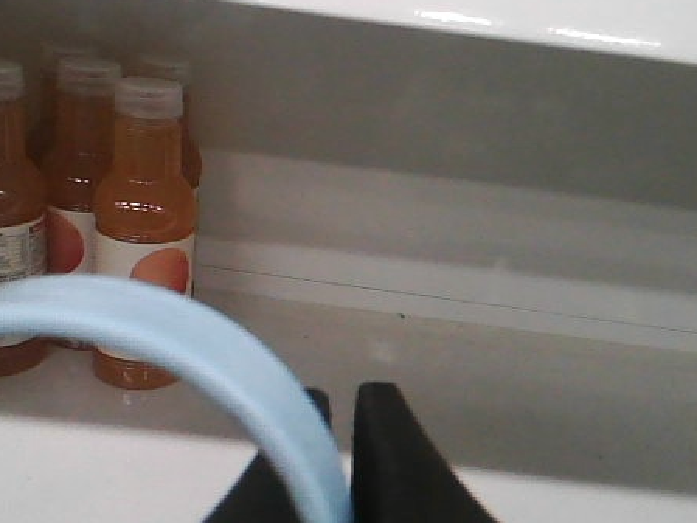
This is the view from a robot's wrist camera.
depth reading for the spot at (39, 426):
18.3 inches.
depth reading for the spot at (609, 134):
23.9 inches.
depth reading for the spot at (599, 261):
25.7 inches.
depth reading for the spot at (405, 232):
25.3 inches.
